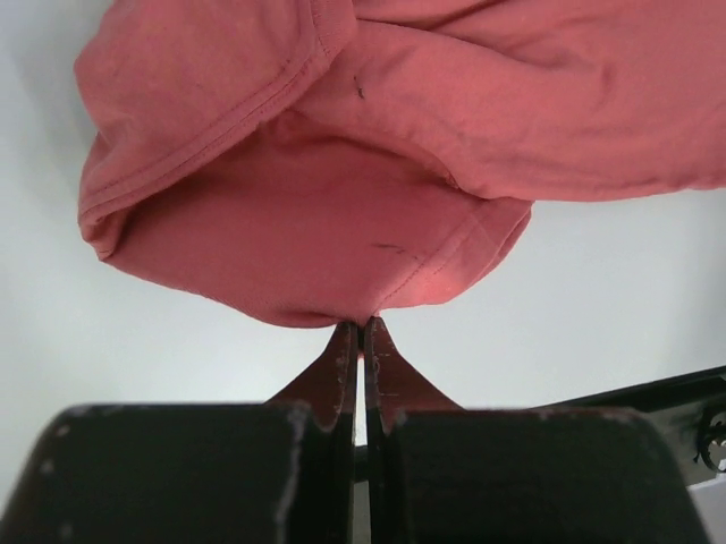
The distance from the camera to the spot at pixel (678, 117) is 268mm.
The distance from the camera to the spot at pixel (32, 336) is 233mm.
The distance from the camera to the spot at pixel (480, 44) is 227mm.
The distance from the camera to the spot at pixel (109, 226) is 203mm.
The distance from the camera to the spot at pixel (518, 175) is 251mm.
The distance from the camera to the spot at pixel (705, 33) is 250mm.
